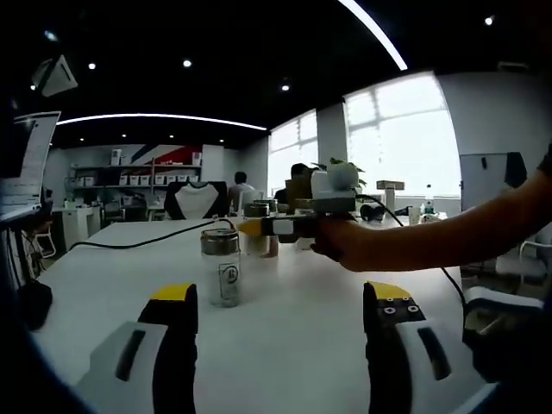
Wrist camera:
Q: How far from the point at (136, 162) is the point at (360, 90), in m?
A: 5.529 metres
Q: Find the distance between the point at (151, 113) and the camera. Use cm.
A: 250.3 centimetres
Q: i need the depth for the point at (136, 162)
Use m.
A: 3.722 metres
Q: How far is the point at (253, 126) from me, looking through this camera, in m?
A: 3.826 metres
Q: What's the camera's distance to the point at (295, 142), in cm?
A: 370.5 centimetres
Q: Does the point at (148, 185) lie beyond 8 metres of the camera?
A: no
